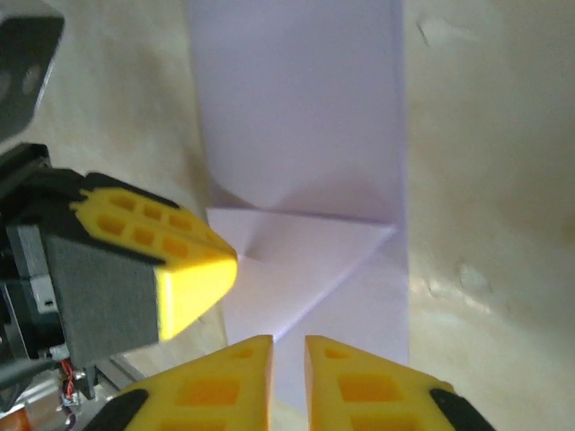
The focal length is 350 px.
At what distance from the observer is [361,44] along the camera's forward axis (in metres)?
0.11

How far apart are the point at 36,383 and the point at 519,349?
0.67m

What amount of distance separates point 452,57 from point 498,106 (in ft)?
0.06

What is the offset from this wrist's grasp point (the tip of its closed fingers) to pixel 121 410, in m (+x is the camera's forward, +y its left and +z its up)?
(-0.035, 0.028, 0.004)

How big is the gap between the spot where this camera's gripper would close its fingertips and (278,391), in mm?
98

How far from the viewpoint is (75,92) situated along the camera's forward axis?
0.827 ft

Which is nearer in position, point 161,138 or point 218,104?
point 218,104

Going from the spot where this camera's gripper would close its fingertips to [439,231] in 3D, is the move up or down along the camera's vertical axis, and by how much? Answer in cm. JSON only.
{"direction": "up", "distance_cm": 3.2}

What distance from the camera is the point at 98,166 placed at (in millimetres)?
253

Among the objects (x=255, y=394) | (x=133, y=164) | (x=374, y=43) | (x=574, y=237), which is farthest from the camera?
(x=133, y=164)

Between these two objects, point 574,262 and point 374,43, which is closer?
point 574,262

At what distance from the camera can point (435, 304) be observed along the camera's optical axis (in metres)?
0.12

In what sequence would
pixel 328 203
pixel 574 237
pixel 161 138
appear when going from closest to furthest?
1. pixel 574 237
2. pixel 328 203
3. pixel 161 138

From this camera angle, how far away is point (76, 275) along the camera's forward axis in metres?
0.11

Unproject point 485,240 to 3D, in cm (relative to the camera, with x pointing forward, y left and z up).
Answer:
(10.2, -5.7, -0.6)

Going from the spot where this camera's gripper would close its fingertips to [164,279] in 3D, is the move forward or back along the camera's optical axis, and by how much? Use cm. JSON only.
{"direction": "forward", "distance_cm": 2.6}

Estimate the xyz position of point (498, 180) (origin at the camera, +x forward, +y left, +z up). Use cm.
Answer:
(9.7, -5.8, 1.1)

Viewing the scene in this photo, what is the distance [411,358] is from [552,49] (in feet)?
0.33

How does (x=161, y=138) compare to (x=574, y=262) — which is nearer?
(x=574, y=262)

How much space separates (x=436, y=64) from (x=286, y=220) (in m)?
0.08

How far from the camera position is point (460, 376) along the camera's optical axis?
11.5 centimetres

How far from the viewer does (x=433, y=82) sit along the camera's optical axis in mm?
102

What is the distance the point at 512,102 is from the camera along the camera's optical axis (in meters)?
0.09

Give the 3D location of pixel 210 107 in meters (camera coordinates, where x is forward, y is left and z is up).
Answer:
(0.164, 0.036, 0.052)

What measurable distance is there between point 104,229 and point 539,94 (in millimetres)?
137

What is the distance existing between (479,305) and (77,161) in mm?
289

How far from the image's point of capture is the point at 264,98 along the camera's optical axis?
143 millimetres
